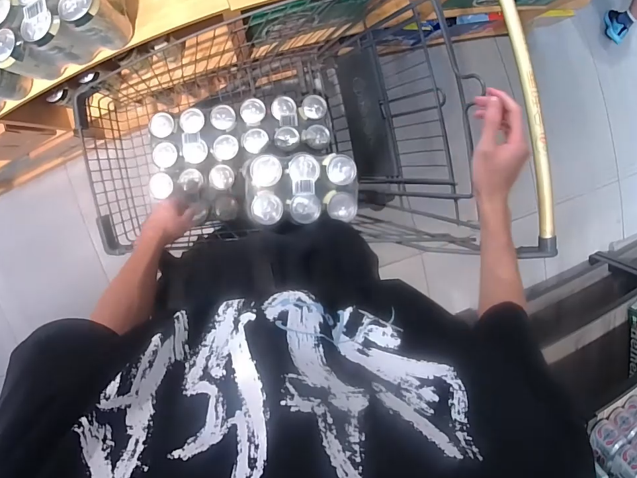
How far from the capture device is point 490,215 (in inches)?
18.78

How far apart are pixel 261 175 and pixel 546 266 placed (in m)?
1.386

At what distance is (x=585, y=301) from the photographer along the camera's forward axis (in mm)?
1373

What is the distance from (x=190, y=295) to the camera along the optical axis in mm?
480

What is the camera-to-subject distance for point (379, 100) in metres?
0.736

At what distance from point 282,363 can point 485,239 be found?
12.60 inches

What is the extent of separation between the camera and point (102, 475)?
0.614 ft

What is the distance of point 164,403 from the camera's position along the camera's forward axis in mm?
275

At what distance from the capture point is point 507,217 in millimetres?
476

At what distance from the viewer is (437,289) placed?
1.440 m

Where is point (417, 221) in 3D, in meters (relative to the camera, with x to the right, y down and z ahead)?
(0.367, -0.067, 1.474)

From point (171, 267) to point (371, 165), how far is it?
459 millimetres

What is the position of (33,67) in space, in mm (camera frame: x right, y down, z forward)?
(-424, -276, 471)

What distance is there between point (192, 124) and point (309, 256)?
0.451m

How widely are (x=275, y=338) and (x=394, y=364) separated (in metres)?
0.110

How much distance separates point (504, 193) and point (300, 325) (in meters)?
0.308

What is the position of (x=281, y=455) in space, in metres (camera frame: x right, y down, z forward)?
(-0.018, 0.129, 0.218)

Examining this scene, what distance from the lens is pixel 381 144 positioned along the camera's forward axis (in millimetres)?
777
